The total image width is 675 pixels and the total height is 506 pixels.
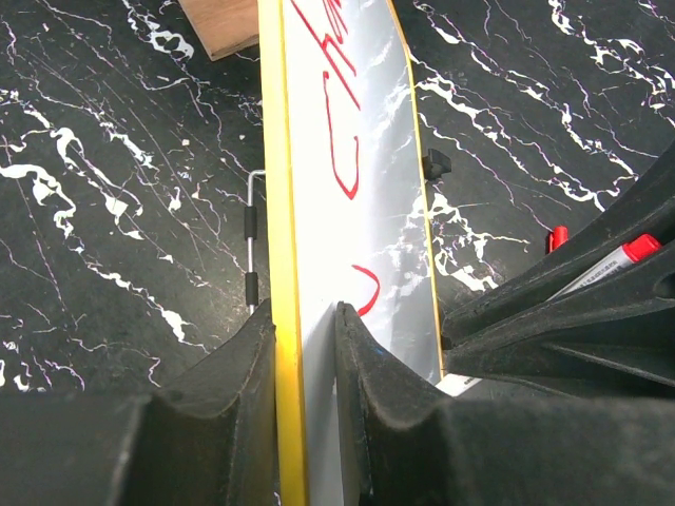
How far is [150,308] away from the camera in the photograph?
0.357 meters

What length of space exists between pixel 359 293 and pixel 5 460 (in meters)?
0.148

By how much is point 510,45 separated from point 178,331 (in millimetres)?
414

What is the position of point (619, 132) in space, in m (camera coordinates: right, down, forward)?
(0.276, -0.118, 0.458)

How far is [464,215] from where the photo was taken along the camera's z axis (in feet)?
1.361

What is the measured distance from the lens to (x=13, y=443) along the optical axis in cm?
3.2

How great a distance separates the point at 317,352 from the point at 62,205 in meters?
0.330

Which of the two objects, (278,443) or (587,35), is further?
(587,35)

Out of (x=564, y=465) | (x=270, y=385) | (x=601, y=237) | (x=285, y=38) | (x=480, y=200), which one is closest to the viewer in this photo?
(x=564, y=465)

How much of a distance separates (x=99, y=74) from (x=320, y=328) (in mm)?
376

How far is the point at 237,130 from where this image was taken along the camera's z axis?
39.9 centimetres

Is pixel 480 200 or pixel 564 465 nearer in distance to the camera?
pixel 564 465

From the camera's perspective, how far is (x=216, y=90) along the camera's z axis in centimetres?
40.3

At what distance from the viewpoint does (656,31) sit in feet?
1.607

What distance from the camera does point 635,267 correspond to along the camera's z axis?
0.147 meters

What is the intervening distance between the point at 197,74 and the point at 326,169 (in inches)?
12.13

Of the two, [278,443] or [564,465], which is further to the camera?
[278,443]

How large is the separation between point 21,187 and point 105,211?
72mm

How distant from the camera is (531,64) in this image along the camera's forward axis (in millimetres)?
458

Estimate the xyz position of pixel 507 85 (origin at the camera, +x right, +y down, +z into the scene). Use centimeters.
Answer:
(16.5, -16.2, 44.9)

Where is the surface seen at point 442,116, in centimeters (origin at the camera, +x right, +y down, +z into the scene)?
(9.8, -12.8, 43.2)

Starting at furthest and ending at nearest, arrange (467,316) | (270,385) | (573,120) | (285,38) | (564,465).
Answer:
(573,120) → (467,316) → (285,38) → (270,385) → (564,465)

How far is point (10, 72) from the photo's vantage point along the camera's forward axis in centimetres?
37.8
